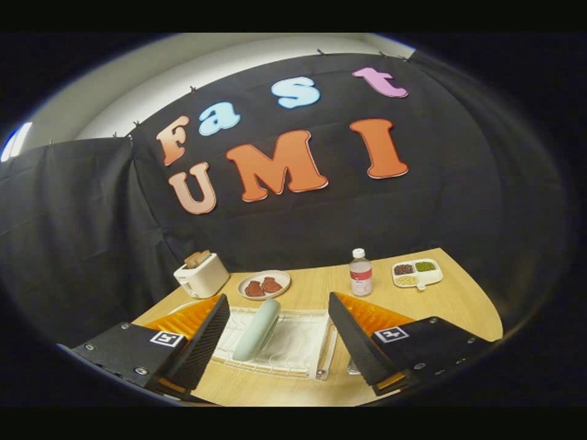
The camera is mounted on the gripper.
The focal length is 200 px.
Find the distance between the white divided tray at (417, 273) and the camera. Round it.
about 0.51 metres
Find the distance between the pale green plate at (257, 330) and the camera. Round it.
about 0.28 metres
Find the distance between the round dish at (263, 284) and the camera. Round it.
about 0.68 metres
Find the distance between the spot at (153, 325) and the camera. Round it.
about 0.07 metres
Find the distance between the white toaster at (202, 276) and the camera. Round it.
about 0.64 metres
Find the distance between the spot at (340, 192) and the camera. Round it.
about 0.68 metres
